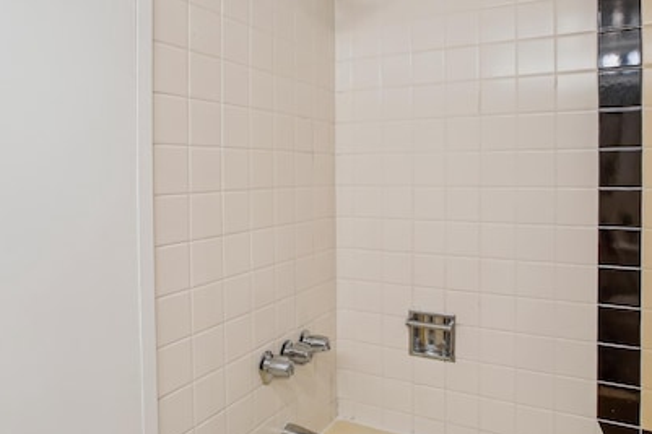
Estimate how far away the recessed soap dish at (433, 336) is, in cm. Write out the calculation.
Opposite edges: (431, 312), (431, 359)
Physical size ≈ 15.2 cm
Apparent size = 359 - 312 = 47 px
Focal length ≈ 480 px
Depth = focal length * physical size / apparent size = 480 * 15.2 / 47 = 155.2 cm
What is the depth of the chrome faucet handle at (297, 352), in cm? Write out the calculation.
Opposite edges: (281, 344), (312, 359)
Physical size ≈ 9.9 cm
Apparent size = sqrt((312 - 281)^2 + (359 - 344)^2) = 34 px
Depth = focal length * physical size / apparent size = 480 * 9.9 / 34 = 139.8 cm
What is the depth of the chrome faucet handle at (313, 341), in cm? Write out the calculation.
Opposite edges: (298, 336), (331, 347)
Physical size ≈ 10.5 cm
Apparent size = sqrt((331 - 298)^2 + (347 - 336)^2) = 35 px
Depth = focal length * physical size / apparent size = 480 * 10.5 / 35 = 144.0 cm
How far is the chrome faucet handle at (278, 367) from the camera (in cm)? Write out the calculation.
Opposite edges: (258, 367), (295, 367)
Physical size ≈ 10.1 cm
Apparent size = 295 - 258 = 37 px
Depth = focal length * physical size / apparent size = 480 * 10.1 / 37 = 131.0 cm
